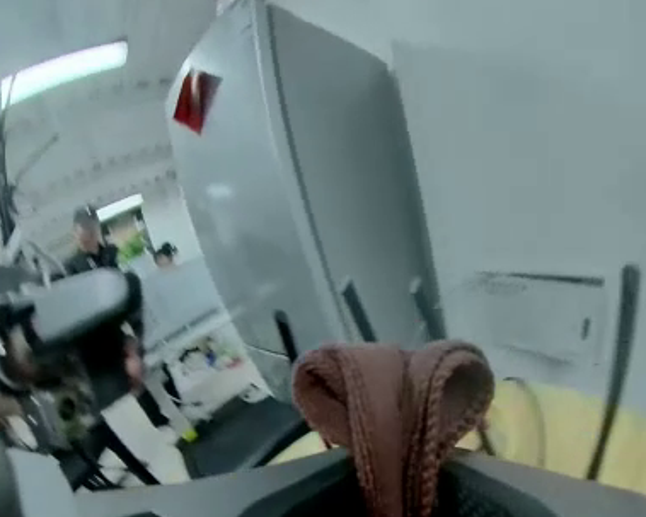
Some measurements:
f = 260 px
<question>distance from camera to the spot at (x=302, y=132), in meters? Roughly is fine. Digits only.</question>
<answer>0.54</answer>
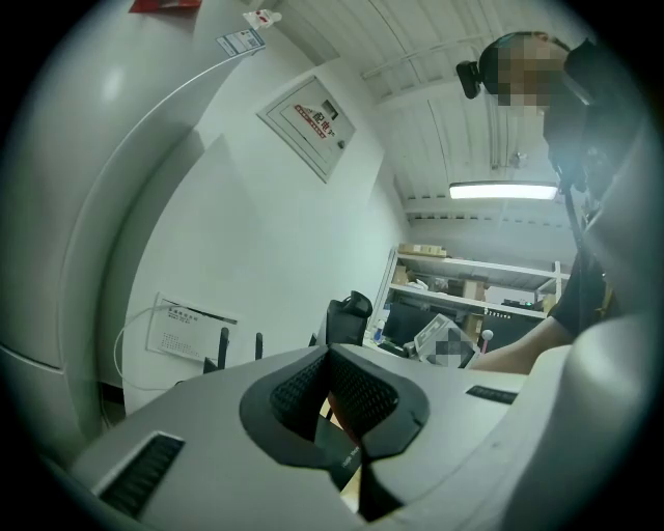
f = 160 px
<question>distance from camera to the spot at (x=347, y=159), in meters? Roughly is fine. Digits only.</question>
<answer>0.89</answer>
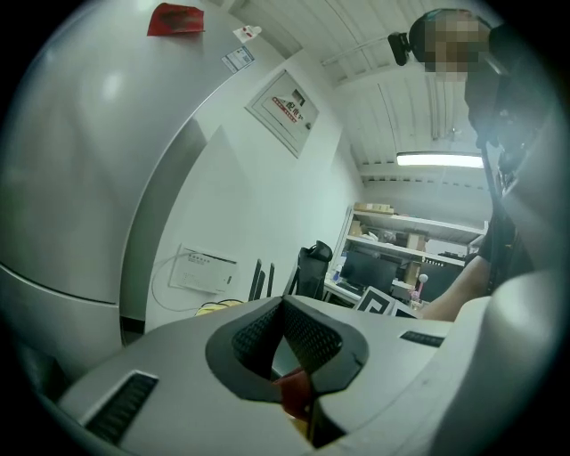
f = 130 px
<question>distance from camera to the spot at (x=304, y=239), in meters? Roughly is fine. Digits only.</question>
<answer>1.08</answer>
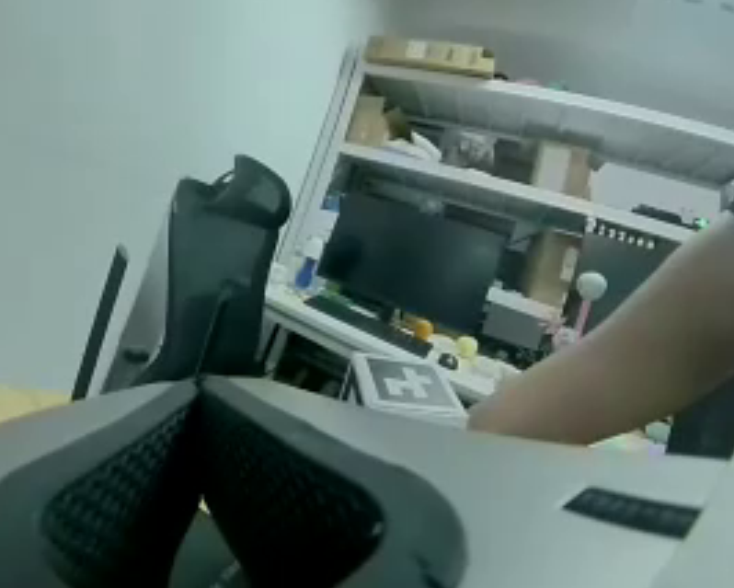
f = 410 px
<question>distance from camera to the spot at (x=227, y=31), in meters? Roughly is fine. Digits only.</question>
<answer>0.77</answer>
